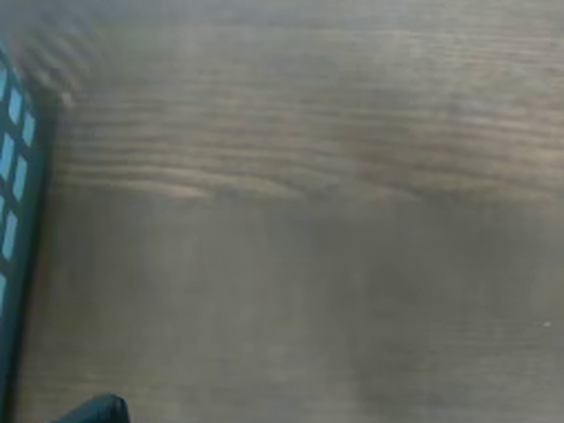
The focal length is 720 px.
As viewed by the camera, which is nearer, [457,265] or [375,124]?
[457,265]

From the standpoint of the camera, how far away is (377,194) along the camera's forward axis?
1.497ft

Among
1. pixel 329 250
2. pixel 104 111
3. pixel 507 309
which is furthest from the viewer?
pixel 104 111

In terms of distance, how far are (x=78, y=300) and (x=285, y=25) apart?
0.238 m

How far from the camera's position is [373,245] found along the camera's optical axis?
1.449ft

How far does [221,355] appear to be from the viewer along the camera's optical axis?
425mm

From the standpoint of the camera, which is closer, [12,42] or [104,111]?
[104,111]

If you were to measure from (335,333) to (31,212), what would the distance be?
198mm

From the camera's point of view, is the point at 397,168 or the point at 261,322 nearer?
the point at 261,322

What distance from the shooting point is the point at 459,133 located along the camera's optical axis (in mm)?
468

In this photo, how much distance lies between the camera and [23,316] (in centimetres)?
45.6

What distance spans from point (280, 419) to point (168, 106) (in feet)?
0.751

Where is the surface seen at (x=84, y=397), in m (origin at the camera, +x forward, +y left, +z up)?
(0.427, 0.106, -0.103)

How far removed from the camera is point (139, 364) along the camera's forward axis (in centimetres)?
43.1

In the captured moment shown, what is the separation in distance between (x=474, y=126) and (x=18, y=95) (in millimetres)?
280

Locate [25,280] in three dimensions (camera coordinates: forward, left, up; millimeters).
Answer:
(467, 151, -41)

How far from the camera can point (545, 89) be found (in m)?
0.475

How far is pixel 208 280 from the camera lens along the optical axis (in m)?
0.448

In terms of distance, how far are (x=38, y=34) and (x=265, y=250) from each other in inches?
9.89

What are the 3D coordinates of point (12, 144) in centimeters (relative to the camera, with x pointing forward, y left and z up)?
(43.5, 14.8, 3.9)

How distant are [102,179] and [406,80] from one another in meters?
0.213

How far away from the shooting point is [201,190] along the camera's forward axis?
0.477 m

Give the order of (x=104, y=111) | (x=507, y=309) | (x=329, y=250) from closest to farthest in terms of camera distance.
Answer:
(x=507, y=309), (x=329, y=250), (x=104, y=111)
